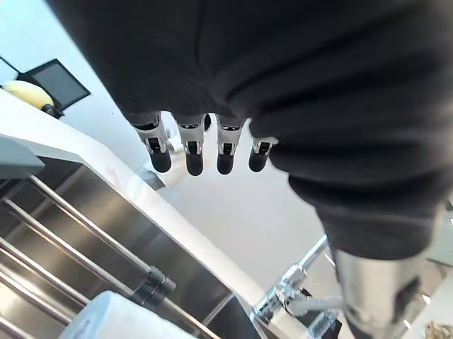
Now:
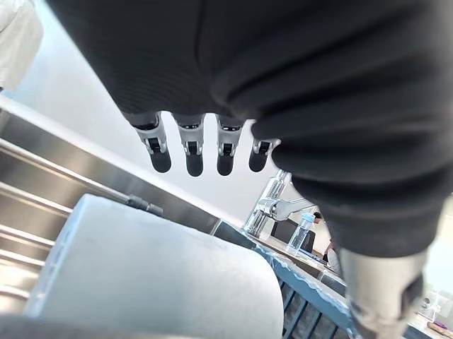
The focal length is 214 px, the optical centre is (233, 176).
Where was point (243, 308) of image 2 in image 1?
out of view
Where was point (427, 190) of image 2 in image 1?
on the gripper
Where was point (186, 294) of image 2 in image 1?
out of view
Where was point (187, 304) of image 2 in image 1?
out of view
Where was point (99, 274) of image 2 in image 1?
out of view
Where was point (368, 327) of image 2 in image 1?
on the gripper
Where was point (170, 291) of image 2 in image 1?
out of view
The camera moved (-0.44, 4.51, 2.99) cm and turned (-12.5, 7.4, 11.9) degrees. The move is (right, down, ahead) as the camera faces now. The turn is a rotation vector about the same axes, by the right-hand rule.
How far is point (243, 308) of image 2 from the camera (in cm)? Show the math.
Same point in image 1: out of view, so can't triangulate
Depth by eye ≈ 8.0 cm
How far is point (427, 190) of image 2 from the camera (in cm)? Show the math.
Same point in image 1: it moves with the camera, so can't triangulate
Depth by eye ≈ 6.1 cm
